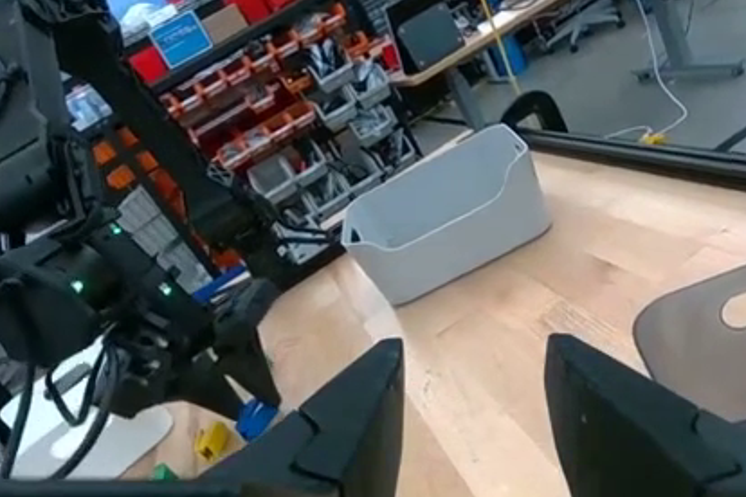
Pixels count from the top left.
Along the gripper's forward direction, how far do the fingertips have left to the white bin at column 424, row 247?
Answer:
41.1 centimetres
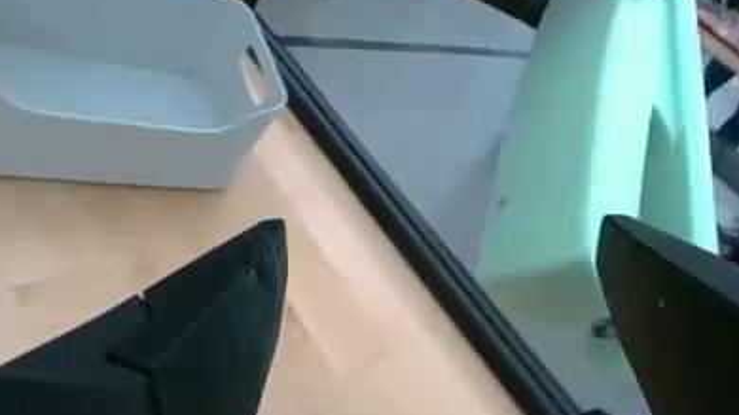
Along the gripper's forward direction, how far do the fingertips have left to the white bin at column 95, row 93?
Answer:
32.2 centimetres
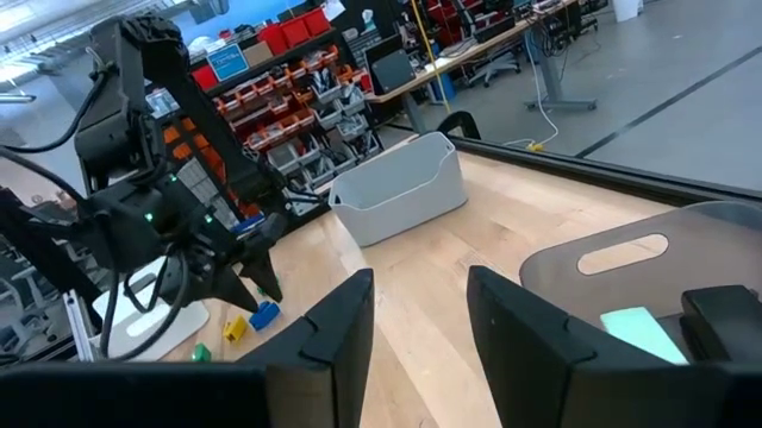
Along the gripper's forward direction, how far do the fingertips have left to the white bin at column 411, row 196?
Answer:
41.2 centimetres
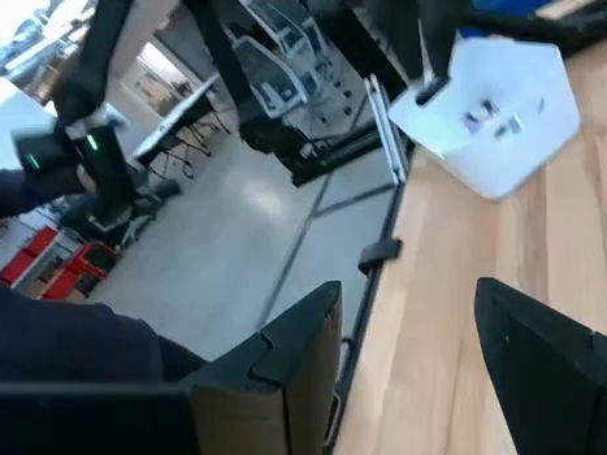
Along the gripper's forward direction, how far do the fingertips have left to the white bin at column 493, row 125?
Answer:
28.2 centimetres
